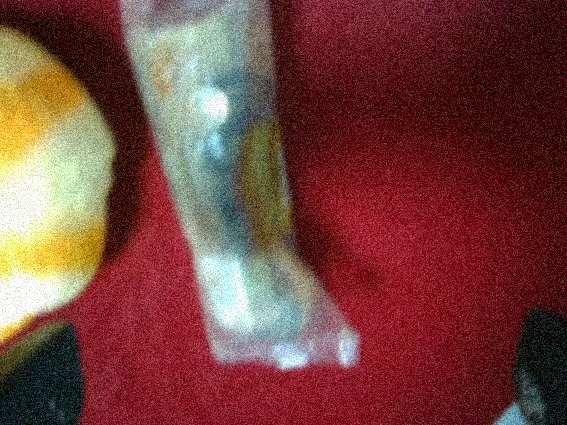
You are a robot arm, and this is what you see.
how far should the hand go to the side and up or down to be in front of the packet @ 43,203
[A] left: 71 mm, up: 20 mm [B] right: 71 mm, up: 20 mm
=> A
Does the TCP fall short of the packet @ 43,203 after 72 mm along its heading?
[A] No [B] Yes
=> A
